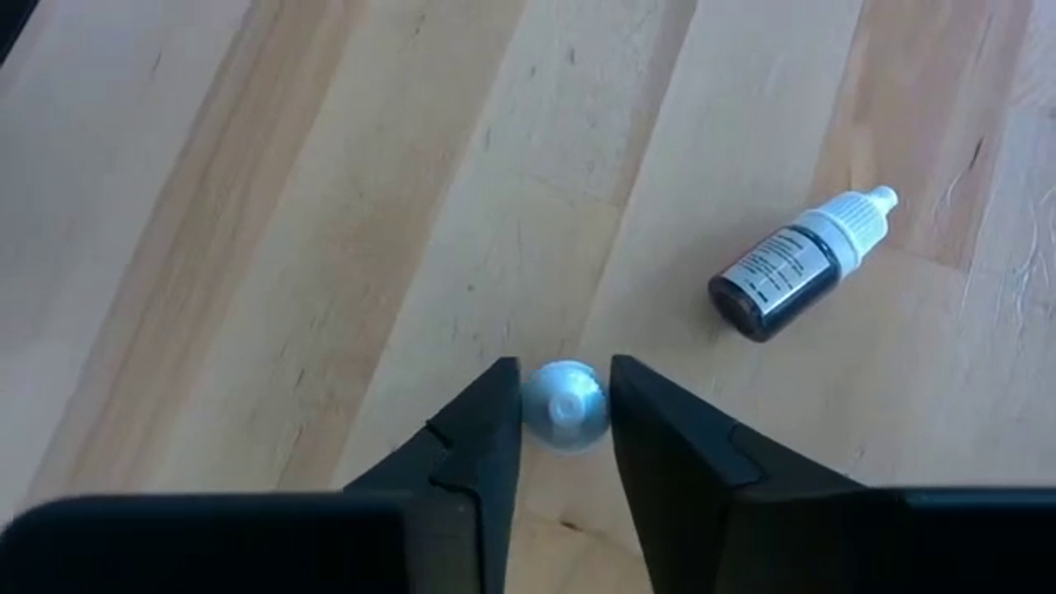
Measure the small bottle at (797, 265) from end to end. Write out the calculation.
True size: about 5.1 cm
Opposite edges: (726, 319), (895, 192)
Apparent size = sqrt((895 - 726)^2 + (319 - 192)^2) = 211 px
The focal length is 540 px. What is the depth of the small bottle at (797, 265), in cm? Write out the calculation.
Depth = focal length * true size / apparent size = 540 * 5.1 / 211 = 13.1 cm
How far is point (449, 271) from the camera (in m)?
0.14
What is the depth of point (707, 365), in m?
0.13
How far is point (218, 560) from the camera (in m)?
0.04
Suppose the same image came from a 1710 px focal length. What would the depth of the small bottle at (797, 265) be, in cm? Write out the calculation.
Depth = focal length * true size / apparent size = 1710 * 5.1 / 211 = 41.3 cm
